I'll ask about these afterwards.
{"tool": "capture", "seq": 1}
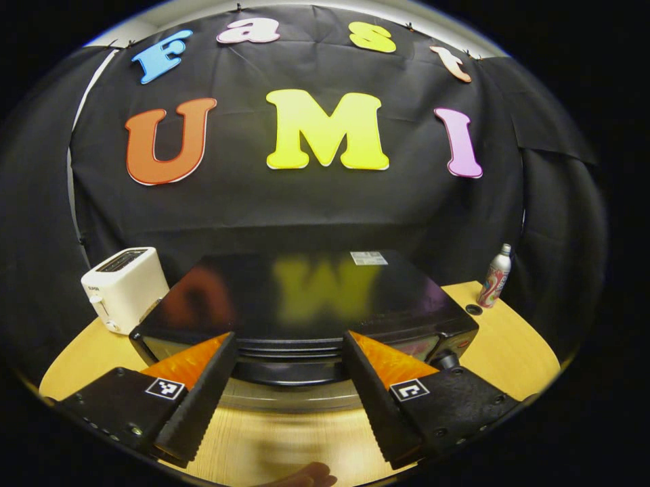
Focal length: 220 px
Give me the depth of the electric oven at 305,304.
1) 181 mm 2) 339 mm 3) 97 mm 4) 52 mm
1
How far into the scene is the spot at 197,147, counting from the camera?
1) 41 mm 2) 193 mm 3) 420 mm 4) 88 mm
3
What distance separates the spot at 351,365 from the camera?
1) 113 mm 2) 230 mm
1
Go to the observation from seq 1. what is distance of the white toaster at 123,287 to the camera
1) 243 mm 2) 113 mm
1
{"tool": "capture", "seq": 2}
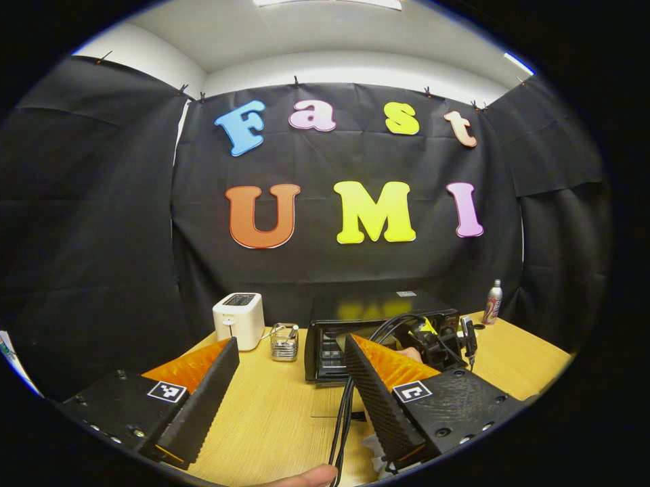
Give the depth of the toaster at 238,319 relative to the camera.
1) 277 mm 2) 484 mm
2
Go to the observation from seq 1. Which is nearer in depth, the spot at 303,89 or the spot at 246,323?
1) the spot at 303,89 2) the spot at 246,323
2
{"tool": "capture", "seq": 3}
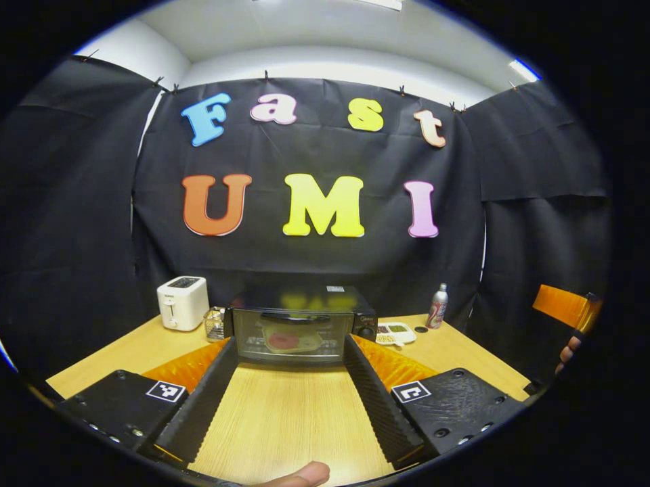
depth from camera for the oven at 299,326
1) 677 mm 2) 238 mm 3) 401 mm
3
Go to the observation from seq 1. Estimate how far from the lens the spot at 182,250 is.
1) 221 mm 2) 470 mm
2
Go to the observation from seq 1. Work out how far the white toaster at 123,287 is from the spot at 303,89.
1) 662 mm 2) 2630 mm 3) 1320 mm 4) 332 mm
1
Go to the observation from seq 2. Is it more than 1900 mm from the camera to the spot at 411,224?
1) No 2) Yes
1
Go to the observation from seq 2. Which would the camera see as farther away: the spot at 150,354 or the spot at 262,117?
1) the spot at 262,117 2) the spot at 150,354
1
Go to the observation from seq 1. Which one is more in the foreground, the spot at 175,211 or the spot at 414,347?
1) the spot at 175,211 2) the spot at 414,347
2
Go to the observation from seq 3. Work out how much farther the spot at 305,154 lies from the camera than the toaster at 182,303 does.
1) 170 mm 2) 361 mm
2
